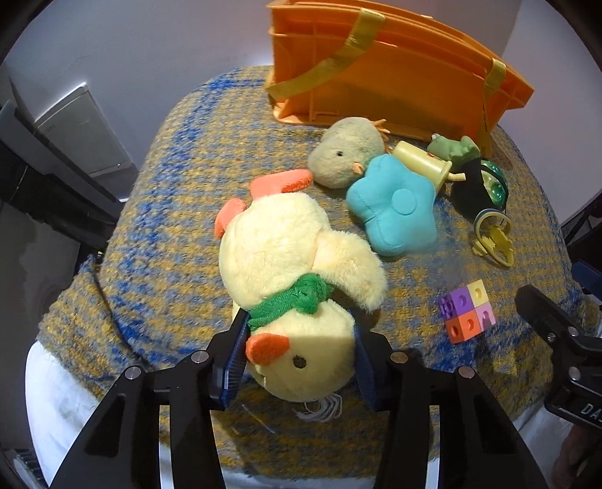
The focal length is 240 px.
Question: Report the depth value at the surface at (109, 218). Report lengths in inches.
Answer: 17.8 inches

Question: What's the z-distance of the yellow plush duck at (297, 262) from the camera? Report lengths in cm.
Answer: 10.1 centimetres

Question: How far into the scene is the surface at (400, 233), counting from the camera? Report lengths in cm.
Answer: 15.0 centimetres

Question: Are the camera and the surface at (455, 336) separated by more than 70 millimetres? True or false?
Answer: true

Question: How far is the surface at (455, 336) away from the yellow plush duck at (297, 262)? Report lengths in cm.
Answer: 12.8 centimetres

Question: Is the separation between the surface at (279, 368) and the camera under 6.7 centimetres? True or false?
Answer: false

